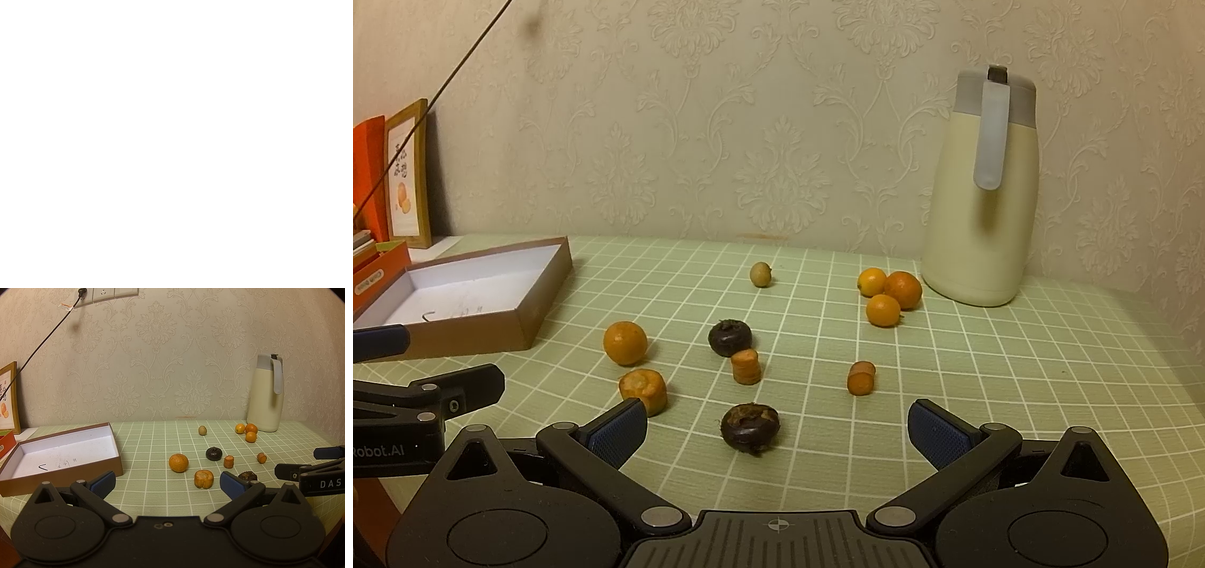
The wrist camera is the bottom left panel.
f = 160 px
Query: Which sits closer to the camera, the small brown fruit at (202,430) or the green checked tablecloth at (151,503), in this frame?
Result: the green checked tablecloth
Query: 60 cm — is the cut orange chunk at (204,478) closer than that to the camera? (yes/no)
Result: yes
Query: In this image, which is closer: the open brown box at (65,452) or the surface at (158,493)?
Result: the surface at (158,493)
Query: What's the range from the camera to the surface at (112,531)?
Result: 5.2 cm
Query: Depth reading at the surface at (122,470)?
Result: 30.7 cm
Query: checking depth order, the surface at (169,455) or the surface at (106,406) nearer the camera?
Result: the surface at (169,455)
